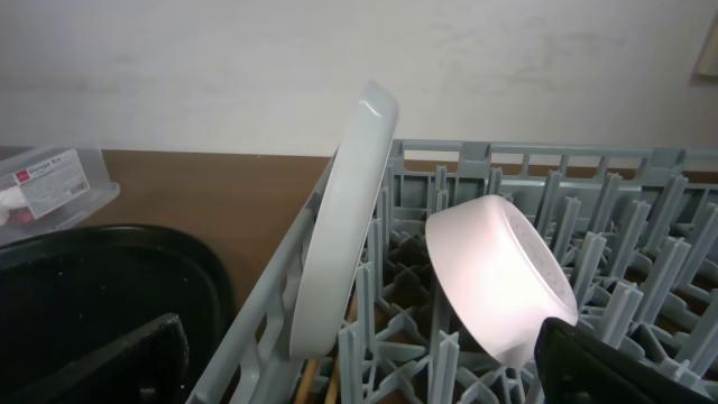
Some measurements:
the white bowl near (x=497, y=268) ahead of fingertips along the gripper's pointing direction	0.106 metres
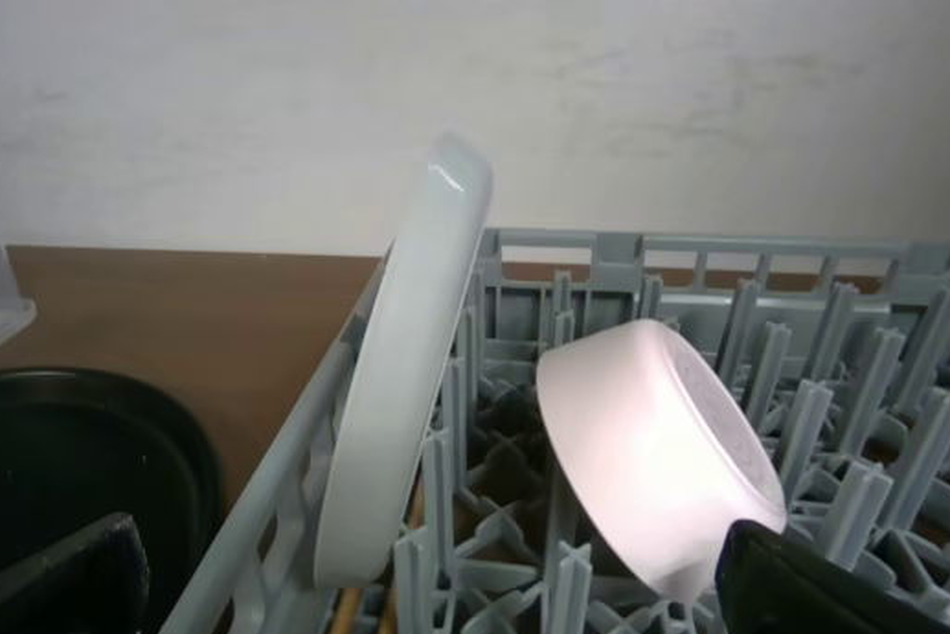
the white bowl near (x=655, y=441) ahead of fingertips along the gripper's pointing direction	0.105 metres
